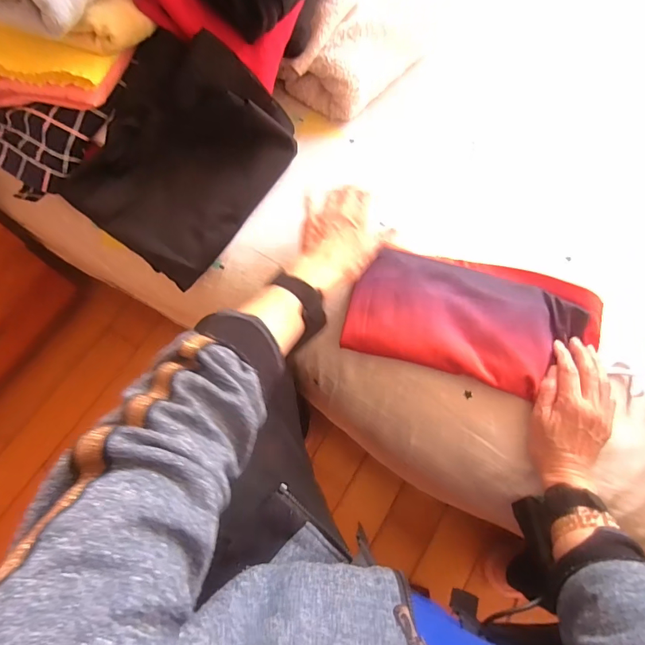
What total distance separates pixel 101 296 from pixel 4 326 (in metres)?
0.19

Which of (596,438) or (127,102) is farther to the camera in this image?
(127,102)

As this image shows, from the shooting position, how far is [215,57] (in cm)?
48.8

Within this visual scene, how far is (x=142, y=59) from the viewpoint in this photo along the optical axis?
521 mm

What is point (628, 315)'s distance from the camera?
0.55 m

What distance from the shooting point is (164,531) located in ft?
0.73

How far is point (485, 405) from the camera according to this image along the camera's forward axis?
1.673 feet

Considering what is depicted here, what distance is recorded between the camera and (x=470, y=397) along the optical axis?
512 mm

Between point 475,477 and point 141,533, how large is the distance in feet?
1.41

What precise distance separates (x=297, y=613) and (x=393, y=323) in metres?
0.33

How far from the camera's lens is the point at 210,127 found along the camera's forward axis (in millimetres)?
512

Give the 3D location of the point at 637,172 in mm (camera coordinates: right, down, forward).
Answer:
(454, -216, 612)

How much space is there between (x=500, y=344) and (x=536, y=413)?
87 millimetres

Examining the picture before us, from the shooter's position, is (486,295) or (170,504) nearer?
(170,504)

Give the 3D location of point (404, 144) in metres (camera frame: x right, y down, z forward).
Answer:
(0.125, -0.271, 0.645)

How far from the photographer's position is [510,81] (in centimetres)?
66.4

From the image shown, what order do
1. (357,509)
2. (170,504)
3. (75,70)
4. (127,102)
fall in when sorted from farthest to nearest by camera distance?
(357,509), (127,102), (75,70), (170,504)

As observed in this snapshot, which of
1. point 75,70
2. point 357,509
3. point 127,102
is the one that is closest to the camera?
point 75,70

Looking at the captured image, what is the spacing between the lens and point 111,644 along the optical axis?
168 millimetres

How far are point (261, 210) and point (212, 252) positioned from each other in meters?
0.10

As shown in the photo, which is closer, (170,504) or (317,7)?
(170,504)

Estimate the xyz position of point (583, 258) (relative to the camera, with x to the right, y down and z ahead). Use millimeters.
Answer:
(357, -88, 581)

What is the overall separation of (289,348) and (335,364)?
6.14 inches
